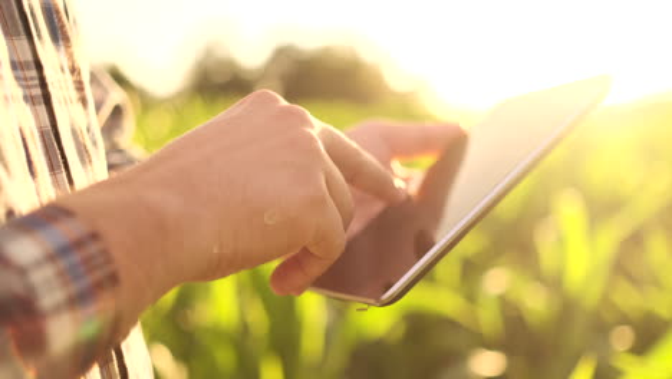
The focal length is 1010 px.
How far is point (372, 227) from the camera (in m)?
0.59
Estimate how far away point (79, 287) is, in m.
0.36
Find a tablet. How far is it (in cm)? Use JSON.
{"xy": [455, 194], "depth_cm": 57.1}
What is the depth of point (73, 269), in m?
0.36
